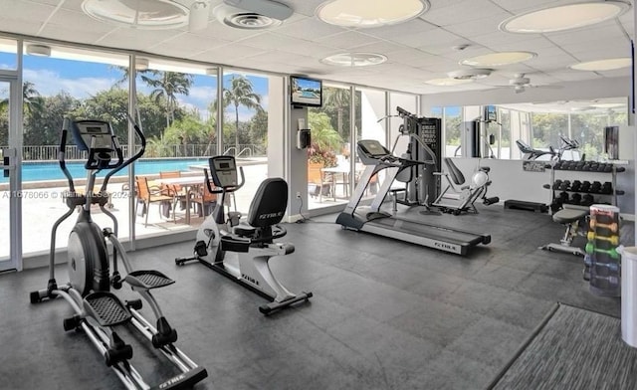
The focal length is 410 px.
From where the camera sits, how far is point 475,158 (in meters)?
9.48

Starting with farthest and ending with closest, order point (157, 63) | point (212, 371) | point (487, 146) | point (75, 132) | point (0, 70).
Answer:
point (487, 146) → point (157, 63) → point (0, 70) → point (75, 132) → point (212, 371)

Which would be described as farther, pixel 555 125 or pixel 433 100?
pixel 433 100

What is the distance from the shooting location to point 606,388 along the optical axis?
2.33 m

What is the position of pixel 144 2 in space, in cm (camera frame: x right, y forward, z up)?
(-149, 354, 166)

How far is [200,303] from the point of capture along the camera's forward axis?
3570 mm

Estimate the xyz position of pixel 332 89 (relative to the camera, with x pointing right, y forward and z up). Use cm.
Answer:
(32, 905, 234)

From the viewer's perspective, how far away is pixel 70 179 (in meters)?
3.34

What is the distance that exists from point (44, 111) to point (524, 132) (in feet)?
27.7

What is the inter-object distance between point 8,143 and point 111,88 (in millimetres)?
1363

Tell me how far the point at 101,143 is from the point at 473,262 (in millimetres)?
4023

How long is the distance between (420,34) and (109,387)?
13.7 ft

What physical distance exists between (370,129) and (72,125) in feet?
24.2

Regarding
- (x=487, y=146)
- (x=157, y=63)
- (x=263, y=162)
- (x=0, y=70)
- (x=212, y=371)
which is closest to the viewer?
(x=212, y=371)

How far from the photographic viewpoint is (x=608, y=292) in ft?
12.1

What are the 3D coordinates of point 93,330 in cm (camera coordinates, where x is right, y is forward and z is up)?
(-158, 288, -95)

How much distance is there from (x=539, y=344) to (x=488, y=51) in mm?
3827

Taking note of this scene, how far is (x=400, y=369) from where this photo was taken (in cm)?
253

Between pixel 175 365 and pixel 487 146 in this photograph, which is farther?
pixel 487 146

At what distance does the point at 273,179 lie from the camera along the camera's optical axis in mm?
3594

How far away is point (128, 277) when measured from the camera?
2693 mm

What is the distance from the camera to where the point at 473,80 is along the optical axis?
7543mm

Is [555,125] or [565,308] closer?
[565,308]
